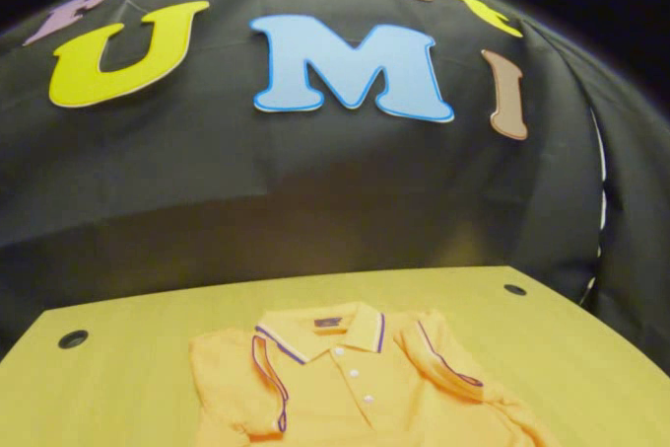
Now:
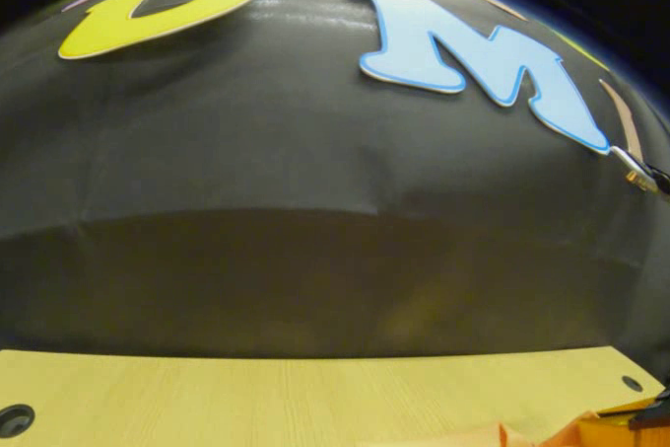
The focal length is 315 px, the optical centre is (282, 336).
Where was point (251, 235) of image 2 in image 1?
[201, 215]
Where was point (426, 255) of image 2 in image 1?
[301, 212]
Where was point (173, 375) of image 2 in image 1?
[168, 295]
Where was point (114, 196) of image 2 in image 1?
[123, 202]
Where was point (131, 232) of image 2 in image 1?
[135, 220]
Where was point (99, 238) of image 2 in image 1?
[116, 226]
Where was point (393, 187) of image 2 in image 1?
[275, 178]
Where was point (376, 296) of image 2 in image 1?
[275, 239]
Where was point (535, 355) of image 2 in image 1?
[408, 269]
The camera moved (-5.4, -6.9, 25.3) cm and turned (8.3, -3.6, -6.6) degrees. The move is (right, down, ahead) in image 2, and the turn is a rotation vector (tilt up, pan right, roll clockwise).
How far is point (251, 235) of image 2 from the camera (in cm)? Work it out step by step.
Match in image 1: (201, 215)
Lens distortion: too large to triangulate
Depth by eye ≈ 27.2 cm
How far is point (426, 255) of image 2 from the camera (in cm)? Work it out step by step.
Match in image 1: (301, 212)
Lens distortion: too large to triangulate
Depth by eye ≈ 28.5 cm
